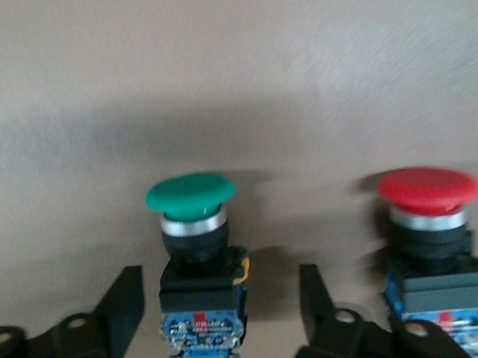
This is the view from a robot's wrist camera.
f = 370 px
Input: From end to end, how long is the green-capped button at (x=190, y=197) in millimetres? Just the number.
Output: 38
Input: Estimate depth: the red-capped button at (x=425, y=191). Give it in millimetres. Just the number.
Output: 141
